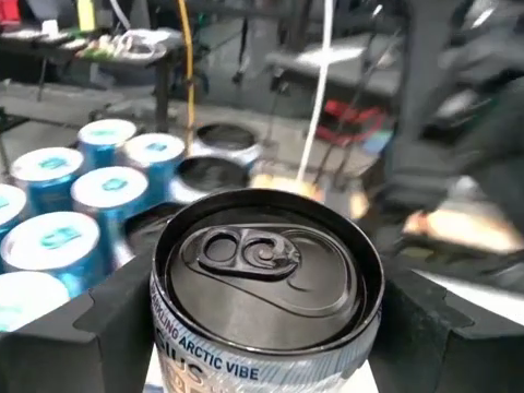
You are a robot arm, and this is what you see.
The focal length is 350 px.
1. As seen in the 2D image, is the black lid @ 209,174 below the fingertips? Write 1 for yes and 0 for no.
0
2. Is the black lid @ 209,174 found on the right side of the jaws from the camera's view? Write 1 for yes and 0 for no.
0
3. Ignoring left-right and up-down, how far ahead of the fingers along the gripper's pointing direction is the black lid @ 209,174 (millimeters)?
Approximately 136 mm
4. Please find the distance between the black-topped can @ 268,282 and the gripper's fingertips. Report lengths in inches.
Approximately 1.2 in
